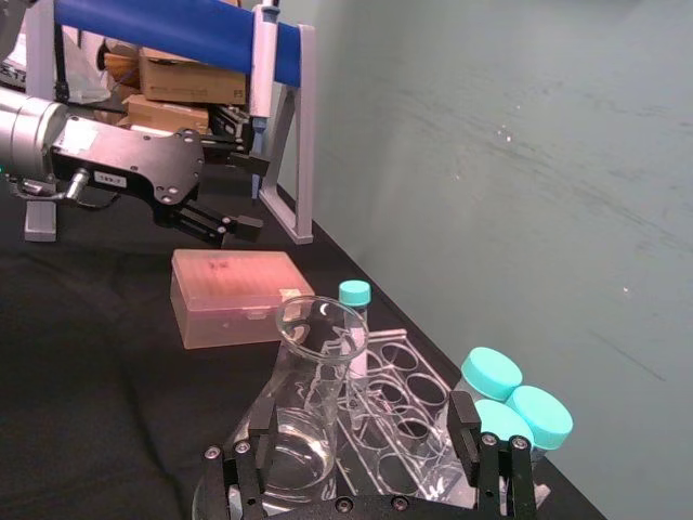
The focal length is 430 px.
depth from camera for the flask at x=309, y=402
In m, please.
0.200 meters

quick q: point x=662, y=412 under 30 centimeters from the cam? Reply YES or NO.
NO

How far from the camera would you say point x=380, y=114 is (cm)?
112.9 centimeters

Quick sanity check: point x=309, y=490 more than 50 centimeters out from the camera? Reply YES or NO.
NO

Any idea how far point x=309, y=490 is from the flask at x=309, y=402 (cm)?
5.5 centimeters

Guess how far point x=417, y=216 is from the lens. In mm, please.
1027 millimeters

